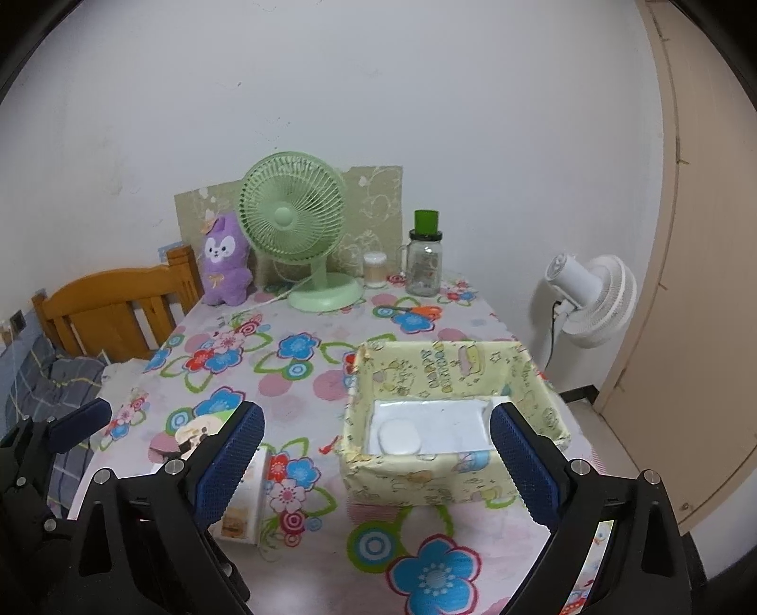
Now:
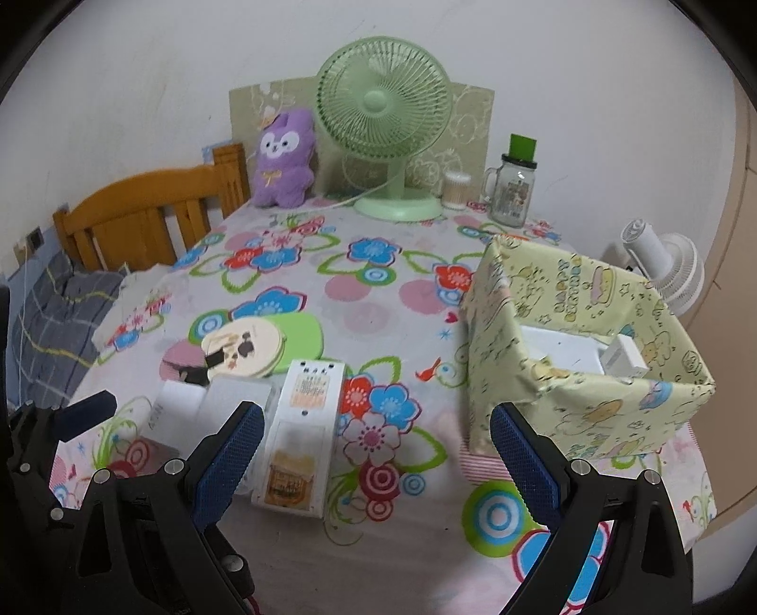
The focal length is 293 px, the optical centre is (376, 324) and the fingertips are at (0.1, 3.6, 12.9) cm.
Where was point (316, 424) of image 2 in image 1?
[248, 488]
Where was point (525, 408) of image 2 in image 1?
[355, 477]
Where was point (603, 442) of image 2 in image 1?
[451, 493]
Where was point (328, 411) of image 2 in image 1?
[256, 480]
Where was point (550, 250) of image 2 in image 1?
[412, 344]
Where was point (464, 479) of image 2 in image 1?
[349, 521]
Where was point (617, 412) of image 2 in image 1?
[433, 477]
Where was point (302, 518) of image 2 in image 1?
[243, 544]
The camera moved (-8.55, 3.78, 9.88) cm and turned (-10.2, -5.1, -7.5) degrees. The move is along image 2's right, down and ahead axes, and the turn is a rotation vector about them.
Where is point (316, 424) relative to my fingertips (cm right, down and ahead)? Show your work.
Same point in image 1: (248, 488)
Lens distortion: too large to triangulate
Depth ≈ 18.2 cm
Right of the camera ≈ -4.0 cm
Down from the camera ≈ 6.6 cm
Offset = (right, down, depth) - fingertips = (-4.0, 6.6, 18.2) - (0.1, 3.6, 12.9) = (-4.1, 3.0, 5.3) cm
Would closing now pinch that exact spot? no
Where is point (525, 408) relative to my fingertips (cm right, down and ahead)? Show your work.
Same point in image 1: (355, 477)
Lens distortion: too large to triangulate
Depth ≈ 12.8 cm
Right of the camera ≈ 7.5 cm
Down from the camera ≈ 4.2 cm
Offset = (right, down, depth) - fingertips = (7.5, 4.2, 12.8) - (0.1, 3.6, 12.9) = (7.4, 0.6, -0.1) cm
Would closing now pinch that exact spot? no
